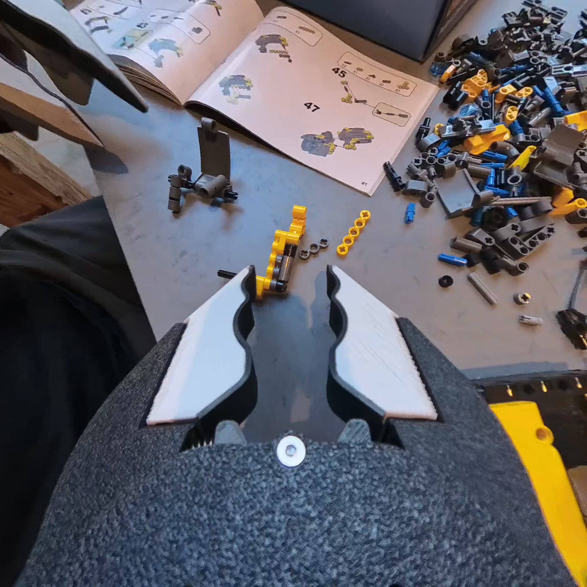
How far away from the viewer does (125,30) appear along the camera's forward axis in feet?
0.74

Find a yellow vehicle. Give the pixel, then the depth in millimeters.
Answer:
(540, 460), 100 millimeters

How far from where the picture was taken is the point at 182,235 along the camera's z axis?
18.2cm

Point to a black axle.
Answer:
(228,274)

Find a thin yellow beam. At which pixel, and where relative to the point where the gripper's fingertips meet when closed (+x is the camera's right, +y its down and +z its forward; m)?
(352,233), offset (0.043, -0.029, 0.024)

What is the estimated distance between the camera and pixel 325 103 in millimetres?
207

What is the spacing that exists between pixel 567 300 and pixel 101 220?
0.45 metres

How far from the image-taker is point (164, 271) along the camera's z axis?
175 mm

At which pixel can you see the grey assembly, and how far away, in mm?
(206, 178), 187 mm

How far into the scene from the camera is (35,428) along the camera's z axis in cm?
16.1

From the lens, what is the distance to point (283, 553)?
3.9 cm

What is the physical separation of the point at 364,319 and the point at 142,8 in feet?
1.18

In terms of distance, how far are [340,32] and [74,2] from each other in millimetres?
286

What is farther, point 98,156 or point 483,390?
point 98,156

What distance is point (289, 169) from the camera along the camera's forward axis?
0.19 meters

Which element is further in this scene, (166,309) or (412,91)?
(412,91)

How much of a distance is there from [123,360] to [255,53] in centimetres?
30.0

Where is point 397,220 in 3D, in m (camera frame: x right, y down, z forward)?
(0.075, -0.052, 0.178)

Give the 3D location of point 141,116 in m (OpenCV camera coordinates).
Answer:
(-0.133, -0.155, 0.216)

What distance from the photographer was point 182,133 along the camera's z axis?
0.21m

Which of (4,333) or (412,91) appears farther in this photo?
(412,91)
